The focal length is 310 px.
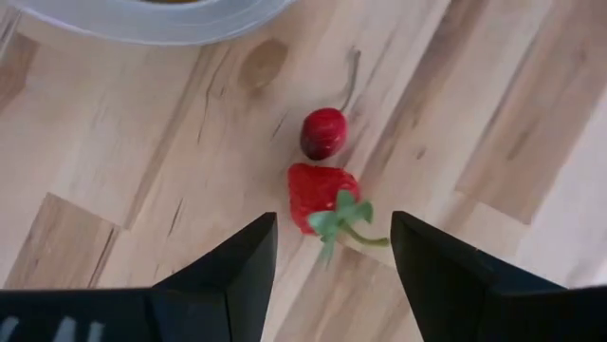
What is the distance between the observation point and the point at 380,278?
15.3cm

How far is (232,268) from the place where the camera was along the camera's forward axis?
66 millimetres

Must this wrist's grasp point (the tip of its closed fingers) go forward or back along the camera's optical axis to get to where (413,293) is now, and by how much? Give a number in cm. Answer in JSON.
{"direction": "back", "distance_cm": 2.0}

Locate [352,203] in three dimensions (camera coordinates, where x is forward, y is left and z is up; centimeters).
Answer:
(12.8, -1.8, -1.3)

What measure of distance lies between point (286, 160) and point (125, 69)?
0.284 ft

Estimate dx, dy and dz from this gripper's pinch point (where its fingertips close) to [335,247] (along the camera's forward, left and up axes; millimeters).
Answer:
(43, -2, -18)

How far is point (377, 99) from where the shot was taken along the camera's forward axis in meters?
0.148

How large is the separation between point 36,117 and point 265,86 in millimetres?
109

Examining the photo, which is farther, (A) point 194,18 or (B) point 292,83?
(B) point 292,83

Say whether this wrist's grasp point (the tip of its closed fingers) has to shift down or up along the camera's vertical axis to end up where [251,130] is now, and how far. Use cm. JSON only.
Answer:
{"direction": "up", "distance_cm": 3.9}

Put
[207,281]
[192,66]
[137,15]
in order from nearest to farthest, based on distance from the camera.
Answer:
[207,281]
[137,15]
[192,66]

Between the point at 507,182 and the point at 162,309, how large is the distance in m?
0.163

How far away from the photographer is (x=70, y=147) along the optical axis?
145 mm

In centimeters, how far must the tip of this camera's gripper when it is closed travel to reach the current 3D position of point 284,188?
4.7

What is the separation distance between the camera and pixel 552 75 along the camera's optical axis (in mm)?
149

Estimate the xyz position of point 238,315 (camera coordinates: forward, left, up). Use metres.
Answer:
(0.065, 0.015, -0.030)

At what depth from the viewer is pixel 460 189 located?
151mm

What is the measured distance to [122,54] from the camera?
14.3cm

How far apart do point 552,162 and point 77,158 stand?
231mm

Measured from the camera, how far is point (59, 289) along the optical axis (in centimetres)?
15.4

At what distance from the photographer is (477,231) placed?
0.501 feet

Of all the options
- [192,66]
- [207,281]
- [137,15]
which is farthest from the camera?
[192,66]

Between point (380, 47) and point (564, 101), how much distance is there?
0.094 m

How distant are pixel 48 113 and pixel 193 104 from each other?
0.068 metres

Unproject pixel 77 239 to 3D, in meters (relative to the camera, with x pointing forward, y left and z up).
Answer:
(0.149, 0.113, -0.032)

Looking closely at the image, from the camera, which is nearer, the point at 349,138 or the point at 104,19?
the point at 104,19

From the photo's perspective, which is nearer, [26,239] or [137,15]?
[137,15]
